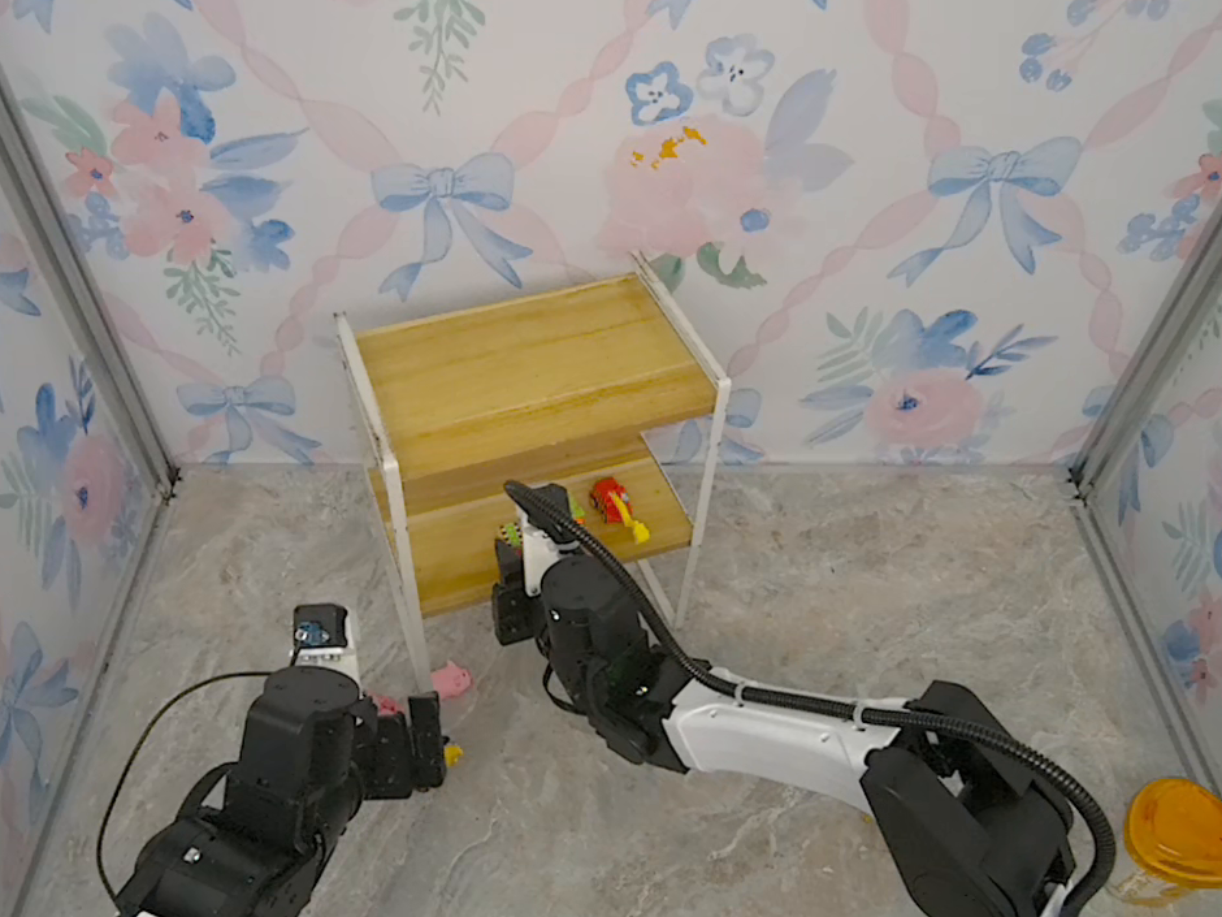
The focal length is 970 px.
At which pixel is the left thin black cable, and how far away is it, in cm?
(190, 688), 61.5 cm
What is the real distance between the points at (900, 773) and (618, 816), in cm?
44.6
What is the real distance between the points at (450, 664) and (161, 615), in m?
0.34
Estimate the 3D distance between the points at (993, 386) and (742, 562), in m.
0.38
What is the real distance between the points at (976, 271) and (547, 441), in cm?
57.3
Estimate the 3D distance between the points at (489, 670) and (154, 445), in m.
0.54
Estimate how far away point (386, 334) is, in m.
0.88
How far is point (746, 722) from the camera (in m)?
0.65
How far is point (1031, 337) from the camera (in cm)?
112.3
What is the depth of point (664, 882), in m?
0.91
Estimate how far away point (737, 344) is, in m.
1.12
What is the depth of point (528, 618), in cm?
82.4
